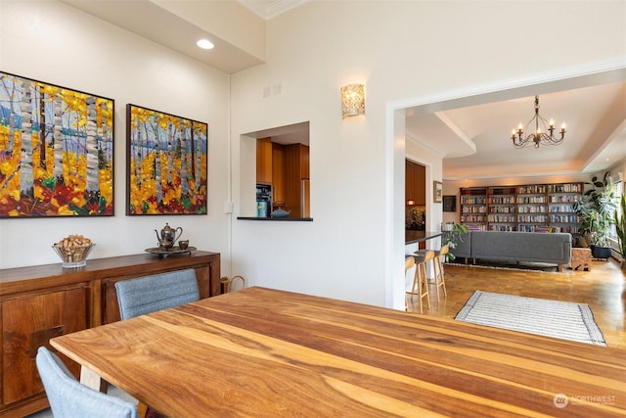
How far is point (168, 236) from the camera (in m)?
2.70
